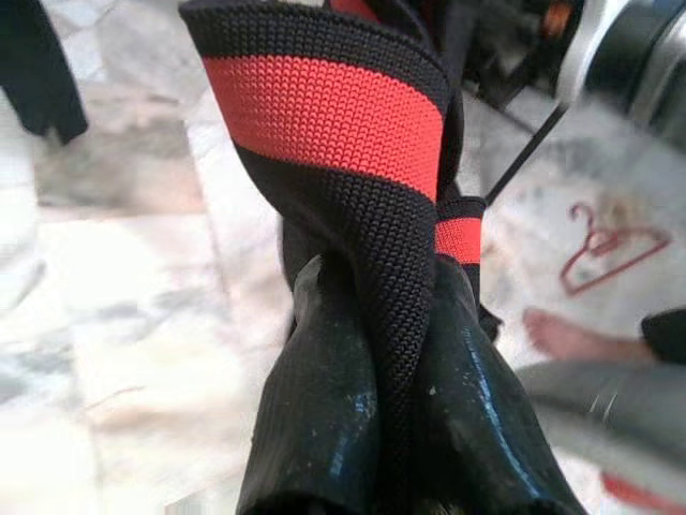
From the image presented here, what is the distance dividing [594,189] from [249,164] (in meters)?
1.159

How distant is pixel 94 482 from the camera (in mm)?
671

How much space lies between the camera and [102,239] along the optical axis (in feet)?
2.666

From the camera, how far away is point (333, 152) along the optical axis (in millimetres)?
61

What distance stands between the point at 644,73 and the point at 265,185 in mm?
230

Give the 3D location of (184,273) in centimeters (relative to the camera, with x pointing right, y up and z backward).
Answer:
(-30.2, -2.7, -81.2)

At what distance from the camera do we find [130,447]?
69.5 cm

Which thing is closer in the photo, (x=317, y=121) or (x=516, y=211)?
(x=317, y=121)

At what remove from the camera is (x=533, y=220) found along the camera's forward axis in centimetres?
97.5

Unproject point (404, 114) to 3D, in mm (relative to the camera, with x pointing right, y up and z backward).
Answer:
(9, 21, -62)

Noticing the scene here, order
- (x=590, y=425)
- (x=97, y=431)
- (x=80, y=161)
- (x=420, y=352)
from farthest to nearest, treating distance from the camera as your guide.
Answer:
(x=80, y=161)
(x=97, y=431)
(x=590, y=425)
(x=420, y=352)

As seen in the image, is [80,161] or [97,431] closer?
[97,431]

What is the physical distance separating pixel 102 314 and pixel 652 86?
32.40 inches

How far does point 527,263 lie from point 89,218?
0.901 meters

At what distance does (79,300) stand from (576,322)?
0.972 meters

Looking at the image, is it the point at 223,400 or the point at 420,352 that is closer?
the point at 420,352

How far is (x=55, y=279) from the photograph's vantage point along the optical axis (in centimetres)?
77.3

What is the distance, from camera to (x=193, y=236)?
33.02 inches

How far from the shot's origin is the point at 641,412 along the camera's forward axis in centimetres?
32.1

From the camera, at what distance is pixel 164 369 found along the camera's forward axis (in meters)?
0.745

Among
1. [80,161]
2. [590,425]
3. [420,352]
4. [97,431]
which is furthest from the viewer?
[80,161]

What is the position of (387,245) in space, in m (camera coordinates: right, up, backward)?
(0.006, 0.002, -0.061)

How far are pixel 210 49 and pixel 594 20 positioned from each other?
0.719 ft
